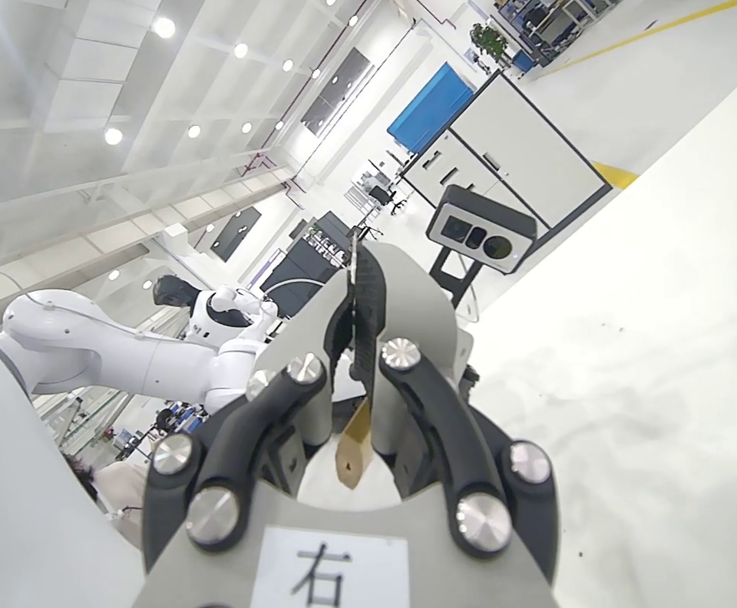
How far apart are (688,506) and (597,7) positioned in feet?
20.606

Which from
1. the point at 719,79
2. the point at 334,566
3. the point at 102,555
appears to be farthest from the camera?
the point at 719,79

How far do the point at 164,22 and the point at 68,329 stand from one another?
4075 mm

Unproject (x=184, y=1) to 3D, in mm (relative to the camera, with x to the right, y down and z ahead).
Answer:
(-1737, -2900, 2986)

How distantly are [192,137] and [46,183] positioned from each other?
1915 millimetres

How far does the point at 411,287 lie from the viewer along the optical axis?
4.14 inches

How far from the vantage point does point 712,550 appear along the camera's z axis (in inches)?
8.11

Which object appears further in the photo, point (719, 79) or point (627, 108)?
point (627, 108)

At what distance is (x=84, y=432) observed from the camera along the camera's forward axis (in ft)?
14.481

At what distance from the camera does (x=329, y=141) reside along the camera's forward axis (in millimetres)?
5734

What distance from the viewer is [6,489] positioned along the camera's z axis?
28.7 centimetres

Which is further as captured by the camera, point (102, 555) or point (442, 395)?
point (102, 555)

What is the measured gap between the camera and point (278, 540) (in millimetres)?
57

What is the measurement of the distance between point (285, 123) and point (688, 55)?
5162 mm

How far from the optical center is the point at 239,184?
19.243 ft

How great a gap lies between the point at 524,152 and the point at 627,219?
5.993 ft

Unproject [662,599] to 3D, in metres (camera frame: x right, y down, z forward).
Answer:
(0.161, 0.162, 0.210)

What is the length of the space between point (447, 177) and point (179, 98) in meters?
3.639

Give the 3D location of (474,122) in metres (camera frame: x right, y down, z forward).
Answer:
(0.596, -1.010, 1.982)

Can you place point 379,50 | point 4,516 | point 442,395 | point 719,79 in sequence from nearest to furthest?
point 442,395 < point 4,516 < point 719,79 < point 379,50

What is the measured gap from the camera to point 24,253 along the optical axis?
3575 millimetres

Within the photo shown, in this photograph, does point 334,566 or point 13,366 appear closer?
point 334,566

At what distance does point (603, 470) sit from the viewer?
0.964 feet
